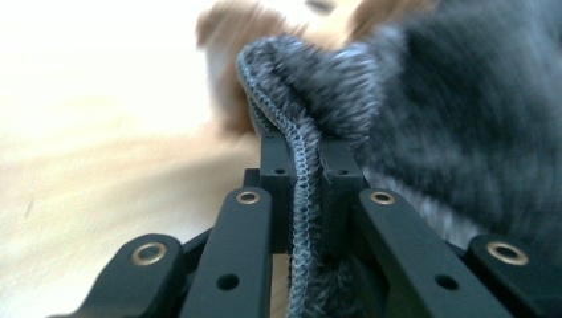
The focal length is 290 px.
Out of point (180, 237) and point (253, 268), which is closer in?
point (253, 268)
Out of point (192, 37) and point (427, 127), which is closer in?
point (427, 127)
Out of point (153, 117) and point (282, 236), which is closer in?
point (282, 236)
